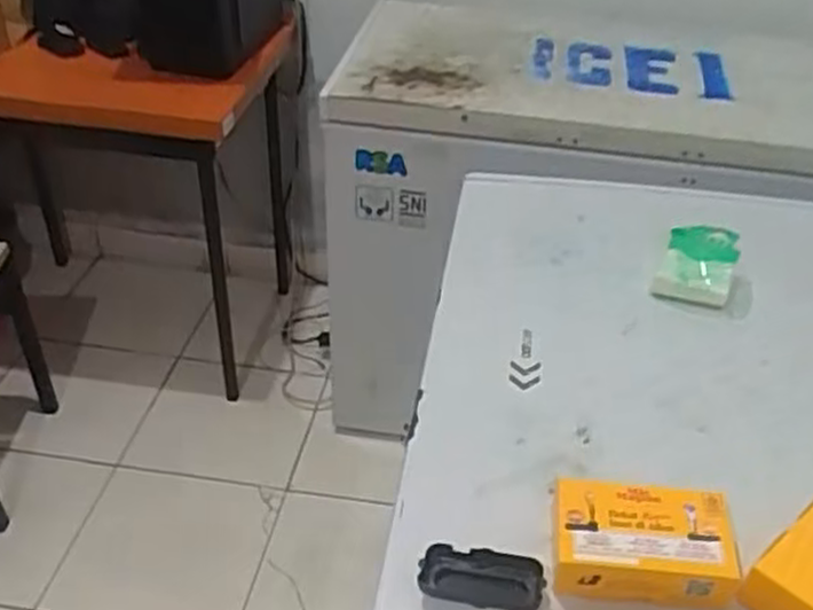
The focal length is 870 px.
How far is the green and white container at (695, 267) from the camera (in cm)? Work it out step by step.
Edge pixels: (706, 225), (688, 303)
Real span ≈ 11.1 cm
Span in pixels = sqrt((706 - 688)^2 + (303 - 225)^2) = 80 px
Depth = focal length * real span / span in pixels = 870 * 11.1 / 80 = 120.7 cm
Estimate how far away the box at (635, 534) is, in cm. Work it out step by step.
Edge pixels: (552, 537), (739, 553)
Real span ≈ 17.5 cm
Span in pixels = sqrt((739 - 552)^2 + (553 - 537)^2) = 188 px
Depth = focal length * real span / span in pixels = 870 * 17.5 / 188 = 81.0 cm
